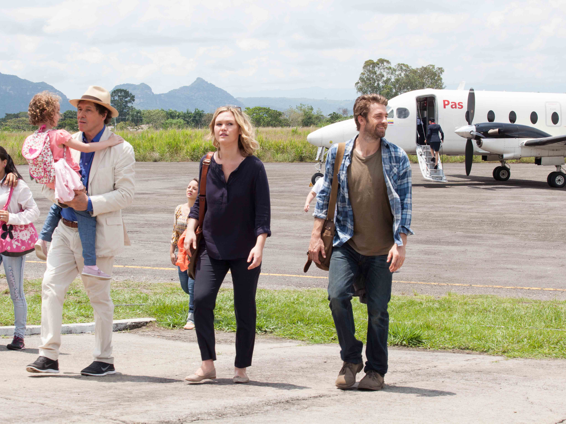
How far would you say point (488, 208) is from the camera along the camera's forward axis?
3845 centimetres

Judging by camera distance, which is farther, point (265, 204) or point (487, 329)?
point (487, 329)

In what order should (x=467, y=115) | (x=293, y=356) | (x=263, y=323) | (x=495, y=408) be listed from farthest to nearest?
1. (x=467, y=115)
2. (x=263, y=323)
3. (x=293, y=356)
4. (x=495, y=408)

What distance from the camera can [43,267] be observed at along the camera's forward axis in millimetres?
21178

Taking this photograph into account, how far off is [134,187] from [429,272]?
1198 cm

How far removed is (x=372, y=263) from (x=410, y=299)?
25.5ft

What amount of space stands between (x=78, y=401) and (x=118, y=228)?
2247 millimetres

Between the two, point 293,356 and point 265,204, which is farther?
point 293,356

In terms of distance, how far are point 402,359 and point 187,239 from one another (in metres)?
3.20

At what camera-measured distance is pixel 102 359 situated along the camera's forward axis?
9.79 metres

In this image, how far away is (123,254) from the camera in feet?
78.7

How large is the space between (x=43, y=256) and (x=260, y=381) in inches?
77.4

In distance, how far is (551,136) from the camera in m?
55.5

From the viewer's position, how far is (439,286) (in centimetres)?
1886

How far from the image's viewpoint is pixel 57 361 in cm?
965

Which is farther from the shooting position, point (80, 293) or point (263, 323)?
point (80, 293)

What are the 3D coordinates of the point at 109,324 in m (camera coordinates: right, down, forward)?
(-1.38, 0.90, 9.90)

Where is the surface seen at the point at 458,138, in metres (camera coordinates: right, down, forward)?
(7.62, -3.21, 54.08)

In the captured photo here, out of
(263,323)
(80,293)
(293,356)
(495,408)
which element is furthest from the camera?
(80,293)

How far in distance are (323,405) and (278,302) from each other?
25.4ft

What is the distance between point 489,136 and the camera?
51272 mm

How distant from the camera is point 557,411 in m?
7.86

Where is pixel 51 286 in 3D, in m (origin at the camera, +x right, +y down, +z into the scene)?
(-1.76, 0.57, 9.47)
